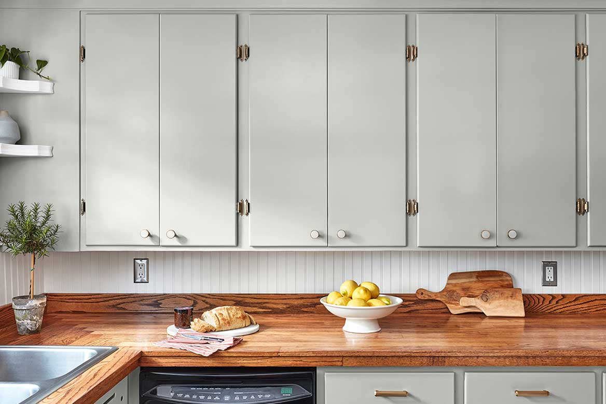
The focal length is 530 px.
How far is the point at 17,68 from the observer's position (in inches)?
84.5

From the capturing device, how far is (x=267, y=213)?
2.16 metres

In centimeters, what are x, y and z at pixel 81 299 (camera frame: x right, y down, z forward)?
(-103, 46, 249)

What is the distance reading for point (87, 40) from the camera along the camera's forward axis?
2180 mm

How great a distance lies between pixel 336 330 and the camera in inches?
83.5

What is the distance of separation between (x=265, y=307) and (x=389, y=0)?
146 cm

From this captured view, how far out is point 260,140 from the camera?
7.11ft

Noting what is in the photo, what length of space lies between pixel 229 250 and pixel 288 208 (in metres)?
0.32

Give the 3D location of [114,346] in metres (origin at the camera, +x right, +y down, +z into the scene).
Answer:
(-0.66, 0.51, 1.87)

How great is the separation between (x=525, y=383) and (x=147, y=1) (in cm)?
205

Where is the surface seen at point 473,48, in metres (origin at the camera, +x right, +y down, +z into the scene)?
(0.69, -0.62, 2.16)

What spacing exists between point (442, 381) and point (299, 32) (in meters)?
1.45

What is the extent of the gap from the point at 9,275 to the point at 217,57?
1.30 metres

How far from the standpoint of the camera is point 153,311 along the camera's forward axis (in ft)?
8.17

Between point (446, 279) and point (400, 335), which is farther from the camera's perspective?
point (446, 279)

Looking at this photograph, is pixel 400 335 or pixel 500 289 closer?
pixel 400 335

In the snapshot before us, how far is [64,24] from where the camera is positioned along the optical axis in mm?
2184

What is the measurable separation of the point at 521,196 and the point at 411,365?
0.84m

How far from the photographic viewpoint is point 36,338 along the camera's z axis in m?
2.01

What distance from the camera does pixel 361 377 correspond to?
1851mm
